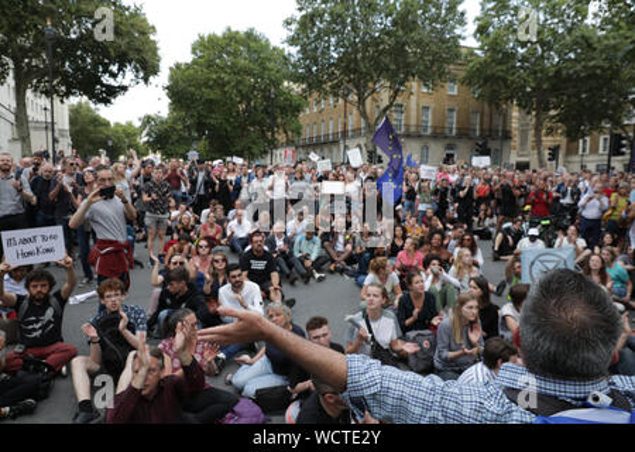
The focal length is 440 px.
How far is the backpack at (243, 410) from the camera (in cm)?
373.2
